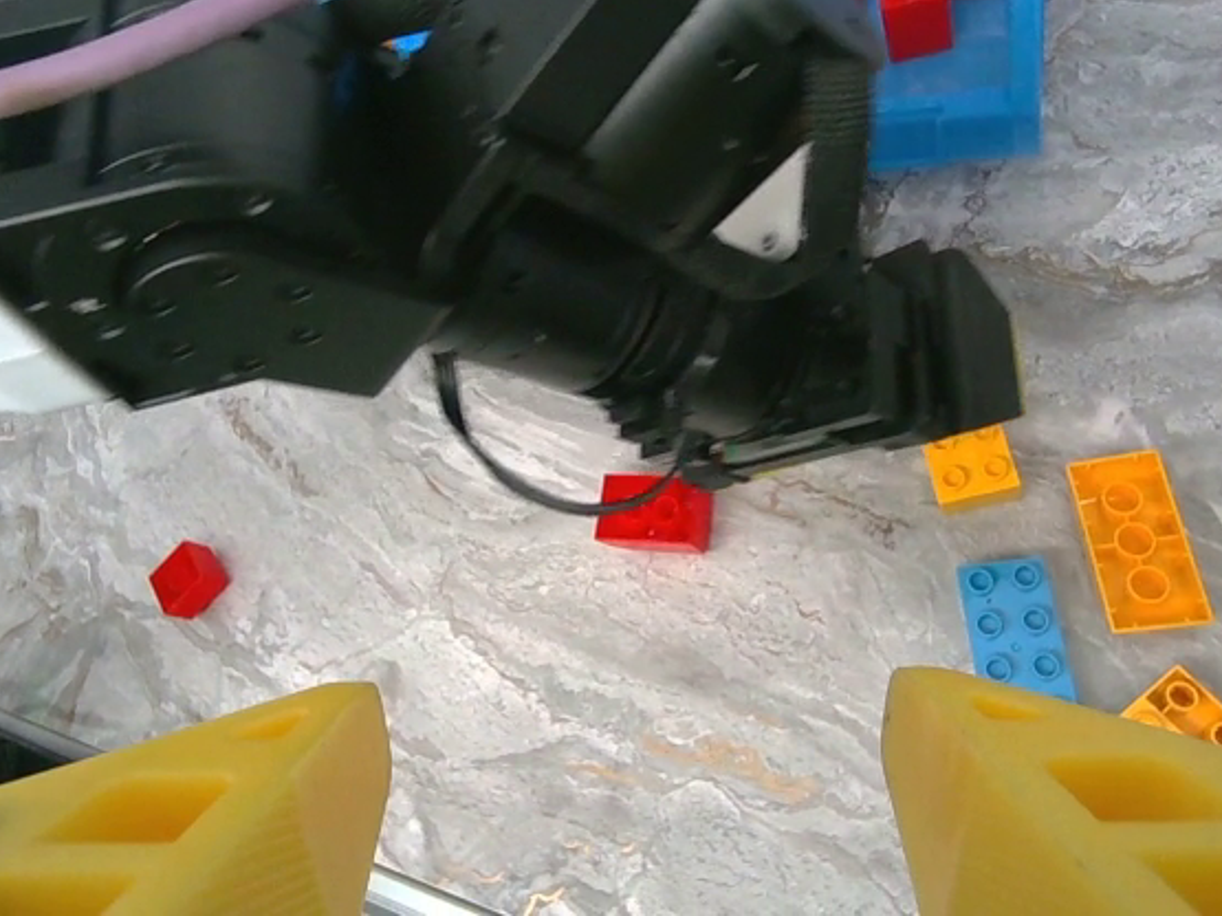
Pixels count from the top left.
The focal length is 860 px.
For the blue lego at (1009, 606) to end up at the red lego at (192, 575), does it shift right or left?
left
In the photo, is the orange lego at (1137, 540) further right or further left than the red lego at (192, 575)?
right
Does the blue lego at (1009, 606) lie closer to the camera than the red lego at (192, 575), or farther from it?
closer
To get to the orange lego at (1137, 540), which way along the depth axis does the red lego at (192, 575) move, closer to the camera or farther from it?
closer
